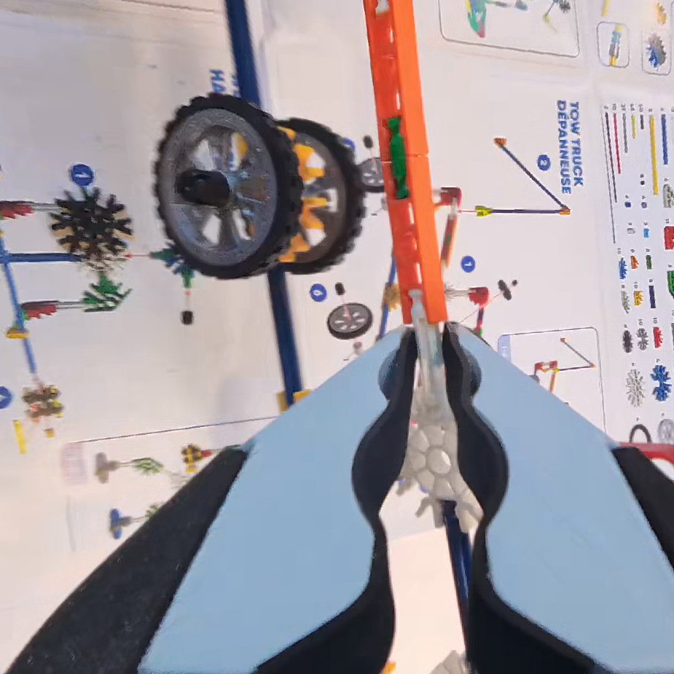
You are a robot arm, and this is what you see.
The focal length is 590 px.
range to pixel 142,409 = 8.3 in
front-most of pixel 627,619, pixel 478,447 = pixel 627,619
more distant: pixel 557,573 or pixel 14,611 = pixel 14,611
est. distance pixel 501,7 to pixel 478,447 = 8.8 in
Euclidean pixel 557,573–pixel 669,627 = 0.6 in
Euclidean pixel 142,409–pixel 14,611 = 2.8 in
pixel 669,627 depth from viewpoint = 2.3 in
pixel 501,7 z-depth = 9.9 in
